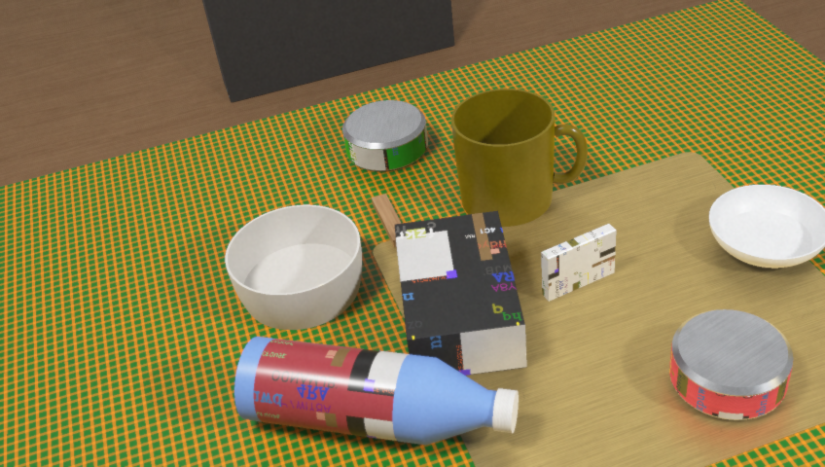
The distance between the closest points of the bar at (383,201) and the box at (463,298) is 26 mm.
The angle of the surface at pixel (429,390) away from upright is 56°.
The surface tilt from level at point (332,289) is 88°.
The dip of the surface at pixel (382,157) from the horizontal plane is 90°.
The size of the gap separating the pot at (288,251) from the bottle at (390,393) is 44 mm.
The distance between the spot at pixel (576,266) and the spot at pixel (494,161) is 117 mm.
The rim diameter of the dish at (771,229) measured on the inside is 96 mm.
